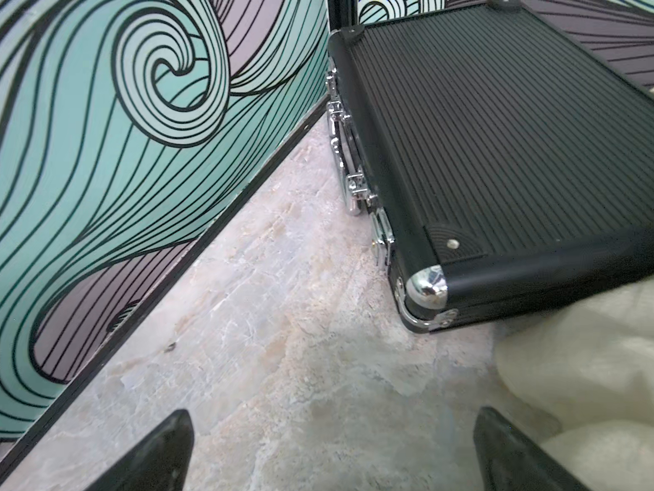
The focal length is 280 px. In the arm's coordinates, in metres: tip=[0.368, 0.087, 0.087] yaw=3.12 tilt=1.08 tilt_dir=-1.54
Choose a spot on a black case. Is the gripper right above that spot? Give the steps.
Black case: pixel (523, 143)
Spot straight below the gripper: (347, 435)
Gap right in the image ~ 0.120 m
Gap up in the image ~ 0.143 m
Image right, in the arm's axes = (cos(yaw), sin(yaw)) = (cos(3.12), sin(3.12)) = (-1.000, 0.022)
Image up, in the arm's axes = (-sin(yaw), cos(yaw)) = (-0.022, -1.000)
Move = gap right * image right + gap up * image up = 0.120 * (-1.000, 0.022) + 0.143 * (-0.022, -1.000) = (-0.123, -0.140) m
New position = tip + move = (0.368, 0.087) + (-0.123, -0.140) = (0.245, -0.053) m
Length of the move = sqrt((-0.123)**2 + (-0.140)**2) = 0.186 m
Lined up (within 0.02 m)? 0.186 >= 0.02, so no
